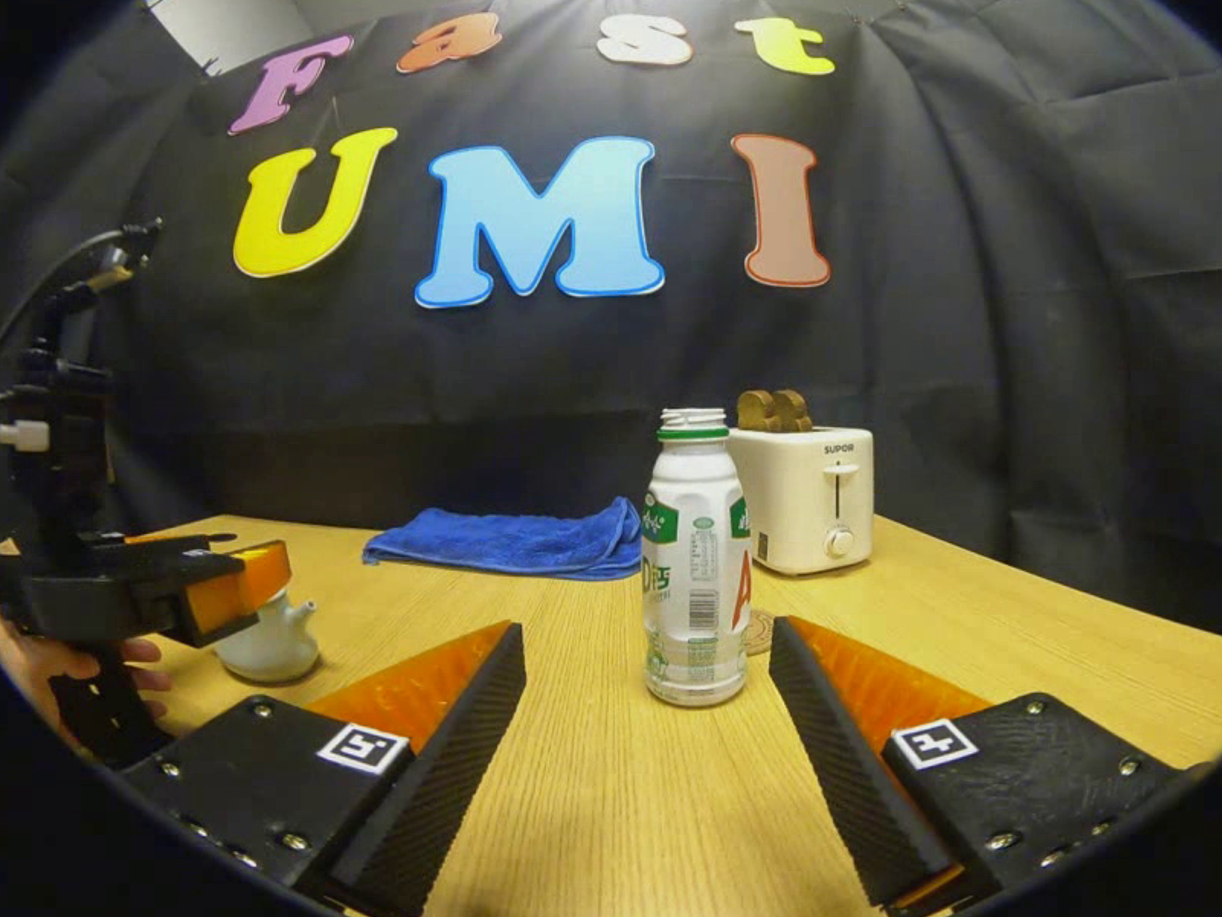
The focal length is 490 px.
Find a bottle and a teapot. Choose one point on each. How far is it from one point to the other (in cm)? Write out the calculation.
Bottle: pixel (696, 575), depth ≈ 23.5 cm
Teapot: pixel (267, 646), depth ≈ 20.3 cm
Difference in the image plane ≈ 27.2 cm
Depth difference = 23.5 − 20.3 = 3.2 cm
Straight-line distance = √(difference in the image plane² + depth difference²) = √(27.2² + 3.2²) = 27.4 cm
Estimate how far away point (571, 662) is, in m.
0.299
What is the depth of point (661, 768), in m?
0.182
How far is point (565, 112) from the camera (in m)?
0.650
